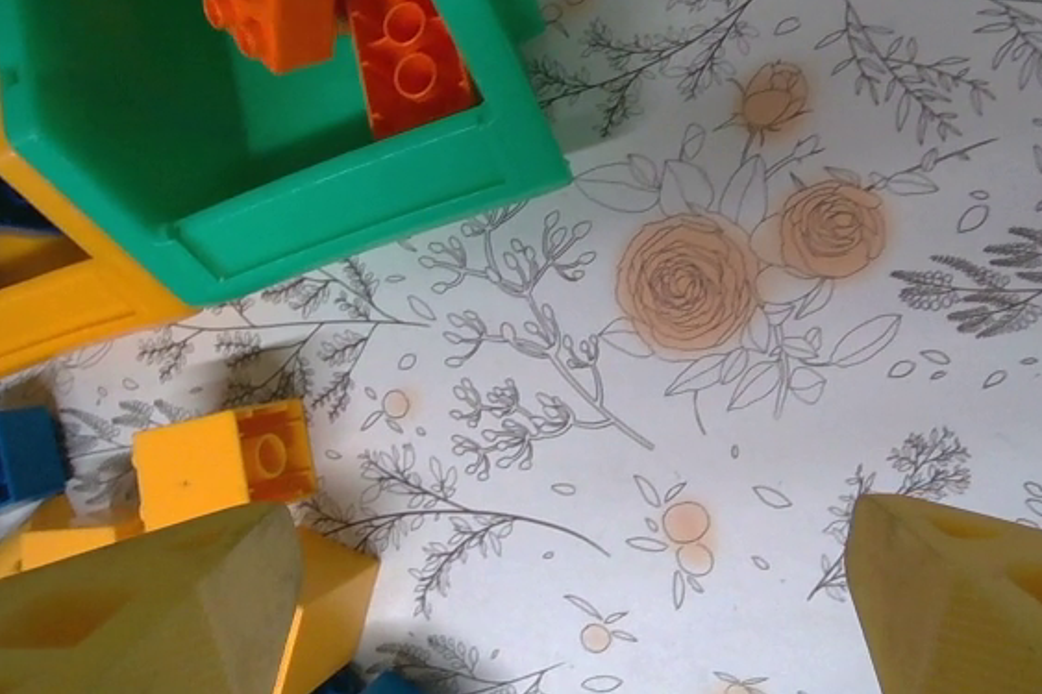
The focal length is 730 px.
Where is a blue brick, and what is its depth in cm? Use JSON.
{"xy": [4, 458], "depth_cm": 24.1}
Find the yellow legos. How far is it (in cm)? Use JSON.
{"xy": [217, 461], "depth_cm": 20.6}
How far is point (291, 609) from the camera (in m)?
0.092
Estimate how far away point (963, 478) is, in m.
0.179
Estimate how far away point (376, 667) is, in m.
0.221
